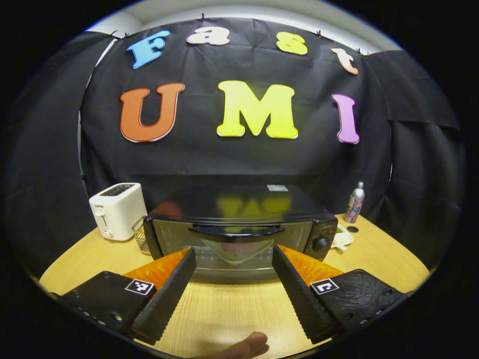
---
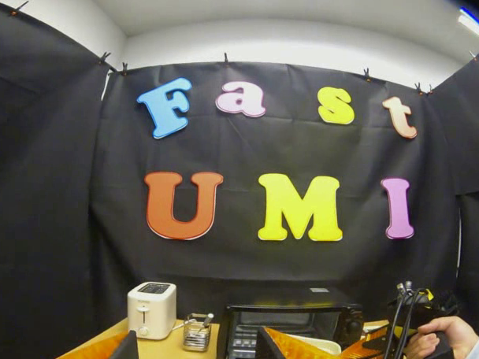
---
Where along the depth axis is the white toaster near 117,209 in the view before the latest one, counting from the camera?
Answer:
32.7 centimeters.
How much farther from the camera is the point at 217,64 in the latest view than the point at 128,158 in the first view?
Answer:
64.3 centimeters.
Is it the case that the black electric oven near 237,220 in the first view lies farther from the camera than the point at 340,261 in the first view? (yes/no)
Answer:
No.
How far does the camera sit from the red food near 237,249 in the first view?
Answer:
23.6 centimeters.
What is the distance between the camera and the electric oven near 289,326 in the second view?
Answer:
58.7 centimeters.
